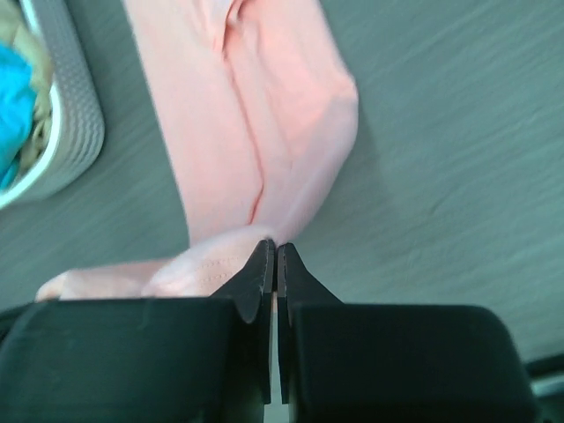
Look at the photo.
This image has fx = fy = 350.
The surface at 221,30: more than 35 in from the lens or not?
No
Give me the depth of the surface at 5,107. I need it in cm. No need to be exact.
Around 39 cm
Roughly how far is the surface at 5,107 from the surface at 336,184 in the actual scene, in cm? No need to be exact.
Around 38 cm
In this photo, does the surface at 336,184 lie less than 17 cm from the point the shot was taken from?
No
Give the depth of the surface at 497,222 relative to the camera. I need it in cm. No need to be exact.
Around 29 cm
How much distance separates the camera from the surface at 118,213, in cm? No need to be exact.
Around 47 cm
